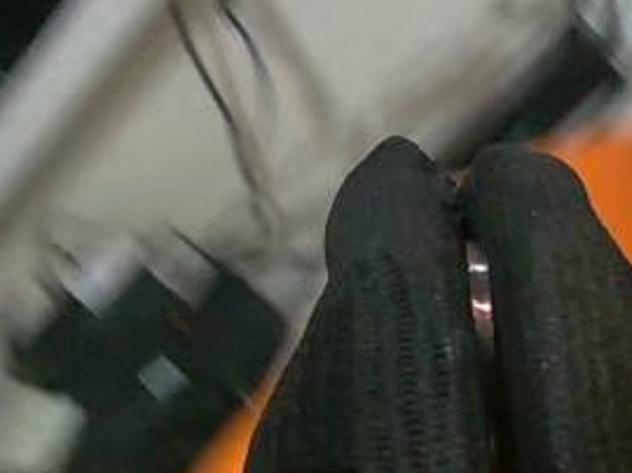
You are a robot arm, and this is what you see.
nearer the camera? the point at <333, 401> or the point at <22, 448>
Tell me briefly.
=> The closer one is the point at <333, 401>.
Nearer to camera: the point at <230, 328>, or the point at <609, 427>? Tell me briefly.
=> The point at <609, 427> is closer.
How much is the distance from the point at <333, 401> to the point at <609, 427> in millimetres? Tell me briefly.
=> That's roughly 18 millimeters.
Please report the distance between the lens and the point at <616, 399>. (Unit: millimetres) Tell me briefly.
=> Depth: 63 millimeters.
How far away from the viewer does the point at <319, 427> sit in millimetres? Tell me briefly.
=> Approximately 64 millimeters.
What is the distance between the camera and the point at <527, 387> in millimetres? Tell me briefly.
=> 66 millimeters, roughly.
How much distance lies between the point at <319, 427> and the point at <616, 399>, point to point in millimetres? Tell me briefly.
=> 20 millimeters or so.
how far is the point at <230, 328> from the point at <527, 387> in real life
(Unit: millimetres) Tell me briefly.
=> Straight line: 541 millimeters.
